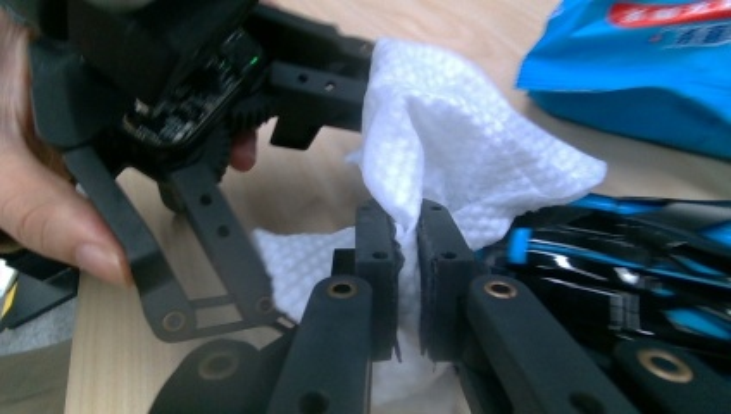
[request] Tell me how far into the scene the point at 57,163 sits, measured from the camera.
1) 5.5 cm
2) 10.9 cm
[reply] 2
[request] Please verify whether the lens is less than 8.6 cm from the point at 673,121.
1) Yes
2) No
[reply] 2
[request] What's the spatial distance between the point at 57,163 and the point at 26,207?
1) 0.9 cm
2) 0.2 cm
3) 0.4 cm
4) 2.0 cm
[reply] 4
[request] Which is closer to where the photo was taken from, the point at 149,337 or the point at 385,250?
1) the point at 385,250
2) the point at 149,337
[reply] 1
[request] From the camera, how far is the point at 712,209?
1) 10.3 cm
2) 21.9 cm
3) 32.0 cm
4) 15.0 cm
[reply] 1
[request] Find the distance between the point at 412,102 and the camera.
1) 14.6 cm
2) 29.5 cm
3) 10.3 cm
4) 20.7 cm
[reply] 3
